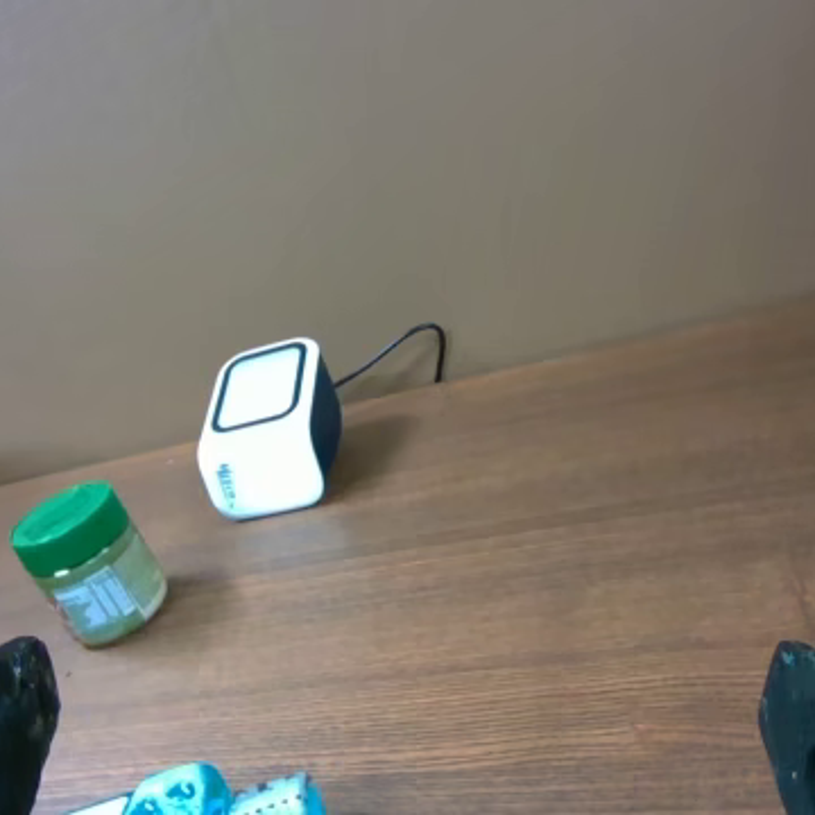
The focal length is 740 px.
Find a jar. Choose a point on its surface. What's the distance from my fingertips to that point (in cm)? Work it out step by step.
Where the fingertips would meet: at (407, 675), depth ~ 9.5 cm
Jar: at (82, 551), depth ~ 42.8 cm
Forward = object depth - fingertip depth = 42.8 - 9.5 = 33.3 cm
Right of the fingertips ~ -19.1 cm
Down from the fingertips ~ 5.0 cm
Distance = sqrt(forward**2 + right**2 + down**2) = sqrt(33.3**2 + (-19.1)**2 + 5.0**2) = 38.7 cm
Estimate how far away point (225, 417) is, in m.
0.54
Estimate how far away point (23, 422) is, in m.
0.75
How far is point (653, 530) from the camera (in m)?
0.39
